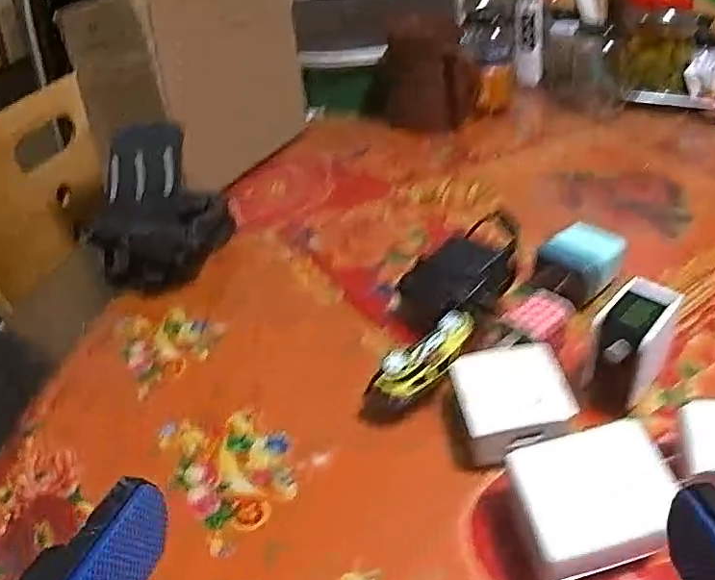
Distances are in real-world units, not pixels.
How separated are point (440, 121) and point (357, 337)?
352 mm

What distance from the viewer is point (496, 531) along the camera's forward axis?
23.3 cm

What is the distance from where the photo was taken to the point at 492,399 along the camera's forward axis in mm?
259

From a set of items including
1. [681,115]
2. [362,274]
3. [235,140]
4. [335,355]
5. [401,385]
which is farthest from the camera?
[681,115]

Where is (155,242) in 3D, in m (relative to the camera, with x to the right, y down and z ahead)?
(-0.144, -0.034, 0.403)

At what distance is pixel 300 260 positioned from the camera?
0.434 meters

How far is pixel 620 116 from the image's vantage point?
0.631m

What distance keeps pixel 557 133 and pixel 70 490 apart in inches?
22.09

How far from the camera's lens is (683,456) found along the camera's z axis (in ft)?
0.733

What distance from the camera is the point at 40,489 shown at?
0.277 metres

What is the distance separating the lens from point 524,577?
212mm

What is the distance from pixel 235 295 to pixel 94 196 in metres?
0.430

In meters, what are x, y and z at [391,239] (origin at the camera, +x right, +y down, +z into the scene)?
(0.025, -0.039, 0.447)

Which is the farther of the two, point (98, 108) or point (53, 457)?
point (98, 108)

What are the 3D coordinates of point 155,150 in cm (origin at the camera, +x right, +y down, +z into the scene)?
(-15.3, -10.4, 41.9)

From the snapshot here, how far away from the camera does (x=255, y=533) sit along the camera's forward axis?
0.248 metres

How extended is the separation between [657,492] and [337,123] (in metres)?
0.575

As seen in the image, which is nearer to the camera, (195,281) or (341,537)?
(341,537)

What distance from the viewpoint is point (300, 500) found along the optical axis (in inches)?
10.25

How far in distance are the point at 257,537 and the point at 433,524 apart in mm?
79

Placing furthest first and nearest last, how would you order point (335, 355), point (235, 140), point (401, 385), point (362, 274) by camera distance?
point (235, 140), point (362, 274), point (335, 355), point (401, 385)

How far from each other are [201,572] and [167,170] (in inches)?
11.34

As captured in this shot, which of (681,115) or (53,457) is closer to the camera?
(53,457)
